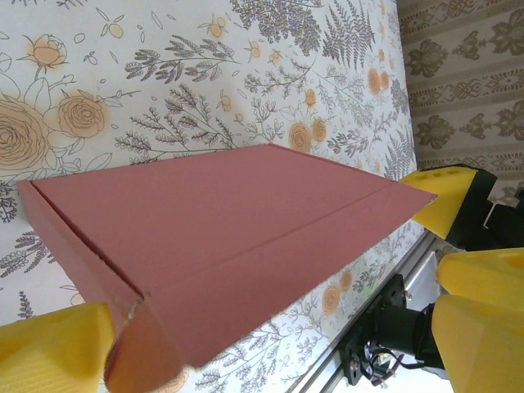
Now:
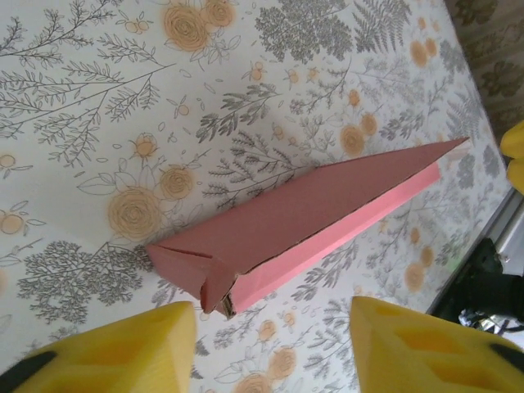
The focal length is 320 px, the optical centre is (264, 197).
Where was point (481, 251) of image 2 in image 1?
[392, 285]
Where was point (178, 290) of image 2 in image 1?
[47, 257]
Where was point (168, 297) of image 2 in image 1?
[28, 264]
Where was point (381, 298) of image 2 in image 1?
[296, 316]
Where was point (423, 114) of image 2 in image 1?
[368, 139]
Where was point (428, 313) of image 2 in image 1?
[336, 339]
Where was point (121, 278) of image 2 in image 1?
out of view
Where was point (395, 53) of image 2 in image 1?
[355, 71]
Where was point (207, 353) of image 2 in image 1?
hidden
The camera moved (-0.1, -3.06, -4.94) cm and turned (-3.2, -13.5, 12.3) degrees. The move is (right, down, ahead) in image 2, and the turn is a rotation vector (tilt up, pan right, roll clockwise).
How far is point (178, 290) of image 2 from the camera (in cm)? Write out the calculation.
Same point in image 1: (47, 257)
Lens distortion: small
Without the rotation = (47, 257) rotated by (3.2, 13.5, -12.3) degrees = (158, 265)
Shift in y = 265 - 290 = -25 px
Pixels from centre = 265 - 197 = 68 px
Depth = (focal length * move down - pixels from centre * move ahead) / shift = (320 * (-3.06) - 68 * (-4.94)) / (-25) = (-979.2 - (-335.92)) / (-25) = -643.28 / (-25) = 25.7 cm
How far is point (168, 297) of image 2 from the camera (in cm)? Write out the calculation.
Same point in image 1: (28, 264)
Lens distortion: small
Without the rotation = (28, 264) rotated by (3.2, 13.5, -12.3) degrees = (145, 273)
Shift in y = 273 - 297 = -24 px
Pixels from centre = 273 - 197 = 76 px
Depth = (focal length * move down - pixels from centre * move ahead) / shift = (320 * (-3.06) - 76 * (-4.94)) / (-24) = (-979.2 - (-375.44)) / (-24) = -603.76 / (-24) = 25.2 cm
